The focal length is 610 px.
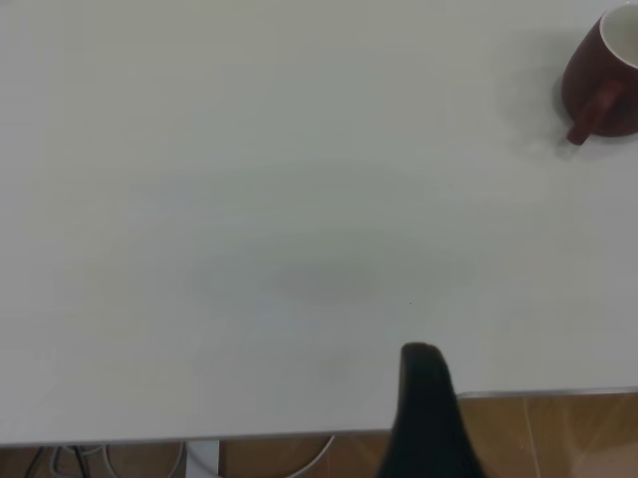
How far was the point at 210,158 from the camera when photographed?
54.1cm

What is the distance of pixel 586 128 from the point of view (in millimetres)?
515

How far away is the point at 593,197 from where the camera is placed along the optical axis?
52.8 centimetres

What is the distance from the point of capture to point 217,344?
471mm

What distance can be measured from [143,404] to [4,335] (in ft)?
0.406

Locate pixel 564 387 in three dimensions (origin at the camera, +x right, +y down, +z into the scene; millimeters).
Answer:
(178, 106, 460)

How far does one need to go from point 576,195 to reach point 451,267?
5.18 inches

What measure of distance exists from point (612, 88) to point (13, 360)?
0.511 metres

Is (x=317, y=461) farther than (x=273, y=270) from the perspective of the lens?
Yes

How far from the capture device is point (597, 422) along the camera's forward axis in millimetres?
1169

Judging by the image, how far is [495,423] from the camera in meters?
1.164

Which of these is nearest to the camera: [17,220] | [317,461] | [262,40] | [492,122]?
[17,220]

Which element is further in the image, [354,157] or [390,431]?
[354,157]

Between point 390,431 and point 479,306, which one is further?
point 479,306

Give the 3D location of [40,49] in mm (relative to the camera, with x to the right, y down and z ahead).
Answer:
(-273, -189, 590)

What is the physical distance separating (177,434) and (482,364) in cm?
23.2

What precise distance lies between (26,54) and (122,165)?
0.164 metres

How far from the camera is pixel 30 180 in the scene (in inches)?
20.84

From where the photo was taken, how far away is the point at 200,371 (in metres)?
0.462

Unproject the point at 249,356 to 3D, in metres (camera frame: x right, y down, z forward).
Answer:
(-0.058, 0.084, 0.468)

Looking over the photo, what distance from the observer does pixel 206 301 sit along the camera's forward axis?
48.6 cm

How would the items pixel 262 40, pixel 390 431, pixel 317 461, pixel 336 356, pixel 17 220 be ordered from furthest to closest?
pixel 317 461, pixel 262 40, pixel 17 220, pixel 336 356, pixel 390 431

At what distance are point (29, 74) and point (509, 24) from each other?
0.464 meters
